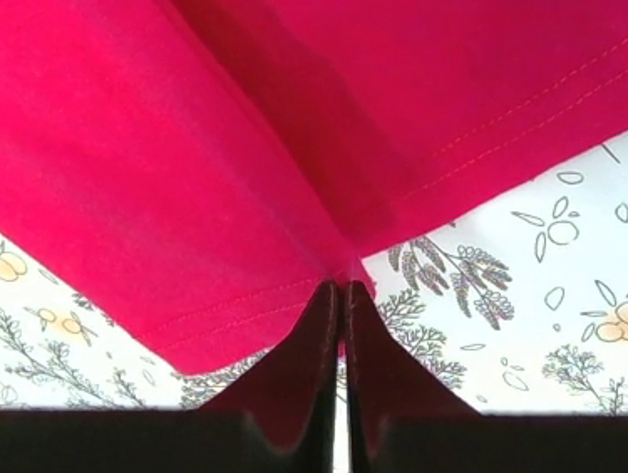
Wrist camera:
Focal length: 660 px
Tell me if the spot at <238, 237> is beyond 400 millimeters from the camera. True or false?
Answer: False.
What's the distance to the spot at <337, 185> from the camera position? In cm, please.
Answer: Roughly 17.4 centimeters.
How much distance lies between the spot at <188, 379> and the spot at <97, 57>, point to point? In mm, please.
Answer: Roughly 125 millimeters.
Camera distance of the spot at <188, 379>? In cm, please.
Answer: Roughly 24.2 centimeters.
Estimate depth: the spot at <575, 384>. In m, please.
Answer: Roughly 0.209 meters.
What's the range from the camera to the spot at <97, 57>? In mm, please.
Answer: Roughly 161 millimeters.
